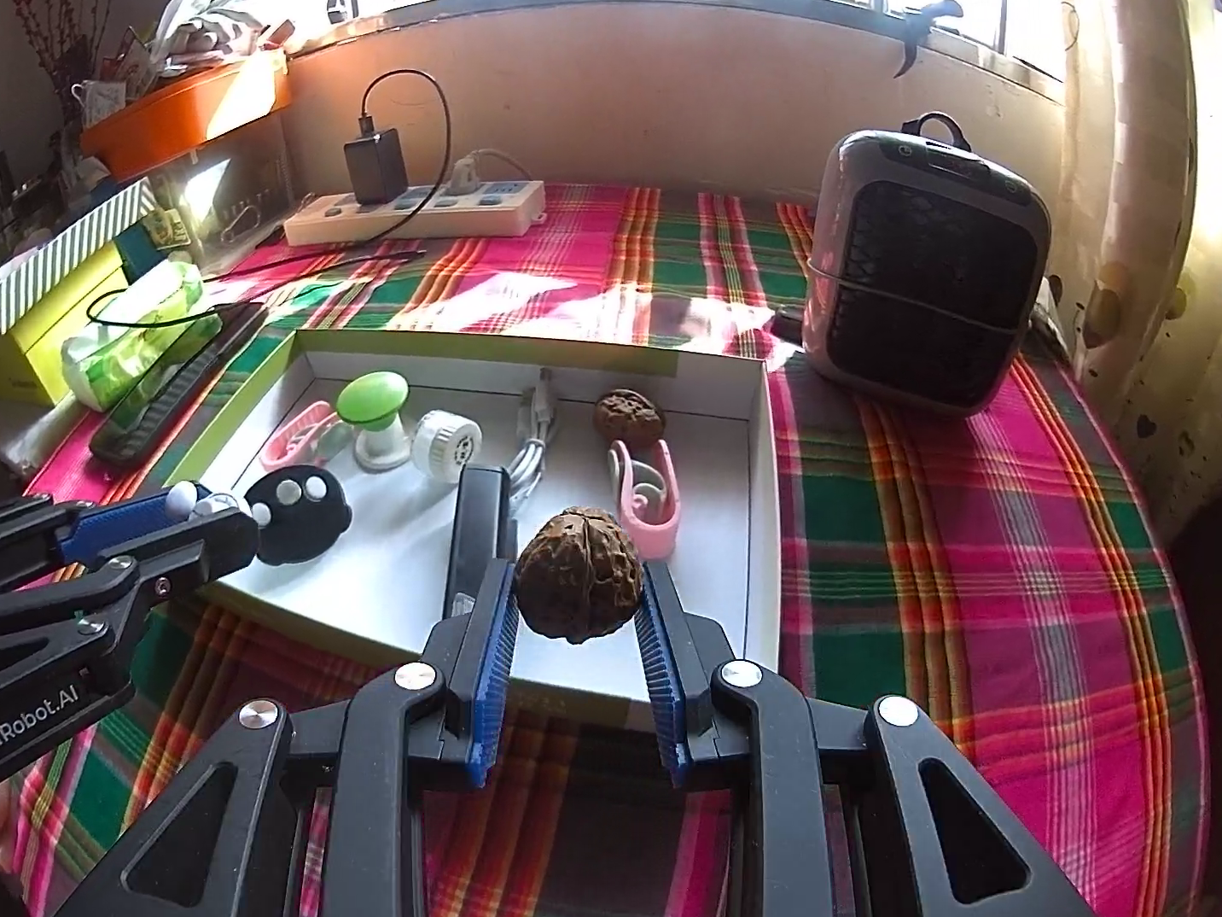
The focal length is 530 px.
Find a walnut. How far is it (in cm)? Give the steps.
Position in the image: (576, 585)
Edge pixels: (526, 620), (628, 538)
Apparent size = √((628 − 526)² + (620 − 538)²) = 131 px
True size ≈ 2.7 cm
Distance = focal length × true size / apparent size = 530 × 2.7 / 131 = 10.9 cm
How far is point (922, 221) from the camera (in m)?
0.171
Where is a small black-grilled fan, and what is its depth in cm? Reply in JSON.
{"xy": [932, 242], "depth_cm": 17.3}
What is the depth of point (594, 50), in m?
0.404
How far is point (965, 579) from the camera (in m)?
0.165
